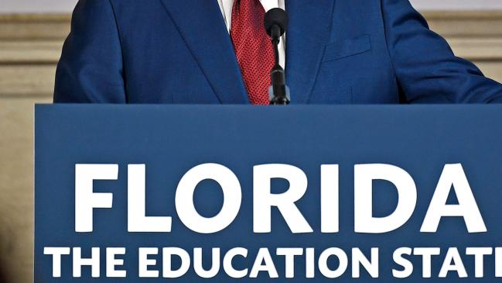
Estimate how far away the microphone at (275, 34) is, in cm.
652.7
